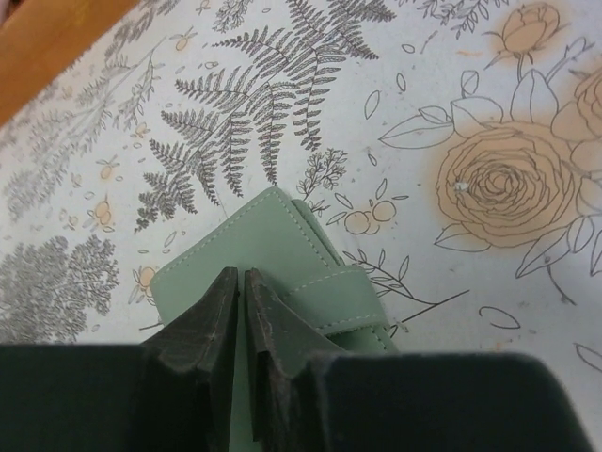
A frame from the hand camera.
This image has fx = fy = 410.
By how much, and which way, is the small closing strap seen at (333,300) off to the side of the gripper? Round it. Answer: Maybe 3 centimetres right.
